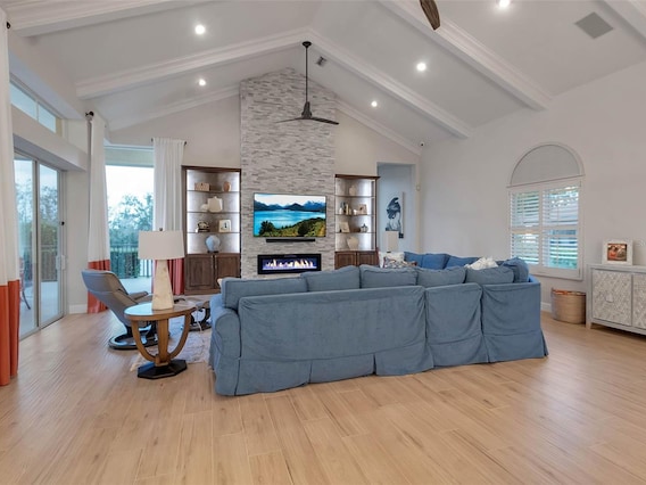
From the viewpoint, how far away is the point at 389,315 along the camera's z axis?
334 cm

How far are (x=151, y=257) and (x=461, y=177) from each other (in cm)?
675

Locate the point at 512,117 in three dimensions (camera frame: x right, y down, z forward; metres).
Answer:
(3.43, -2.26, 6.60)

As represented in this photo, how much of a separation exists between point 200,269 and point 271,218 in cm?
181

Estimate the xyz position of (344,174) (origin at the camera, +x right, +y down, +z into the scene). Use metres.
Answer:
(0.49, -1.60, 8.46)

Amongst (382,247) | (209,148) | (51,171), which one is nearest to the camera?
(51,171)

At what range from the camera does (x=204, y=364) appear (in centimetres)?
355

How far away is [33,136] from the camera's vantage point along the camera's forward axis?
3983mm

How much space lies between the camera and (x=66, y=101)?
468cm

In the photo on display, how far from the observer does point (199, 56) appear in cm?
573

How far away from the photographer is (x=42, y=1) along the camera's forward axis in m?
3.46

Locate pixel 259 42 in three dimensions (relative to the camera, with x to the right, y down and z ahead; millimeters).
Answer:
(-1091, -3438, 6142)

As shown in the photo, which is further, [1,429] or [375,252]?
[375,252]

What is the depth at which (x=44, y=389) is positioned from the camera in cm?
295

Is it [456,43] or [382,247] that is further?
[382,247]

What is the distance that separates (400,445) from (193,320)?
12.1ft

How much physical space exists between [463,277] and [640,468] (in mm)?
1989

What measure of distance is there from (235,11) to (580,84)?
16.8 ft

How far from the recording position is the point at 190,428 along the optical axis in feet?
7.84

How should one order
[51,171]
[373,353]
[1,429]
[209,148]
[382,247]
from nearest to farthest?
[1,429] < [373,353] < [51,171] < [209,148] < [382,247]

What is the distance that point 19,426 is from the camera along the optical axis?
2.38 meters

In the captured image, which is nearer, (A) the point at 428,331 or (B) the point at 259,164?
(A) the point at 428,331

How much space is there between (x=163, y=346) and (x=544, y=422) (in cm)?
314
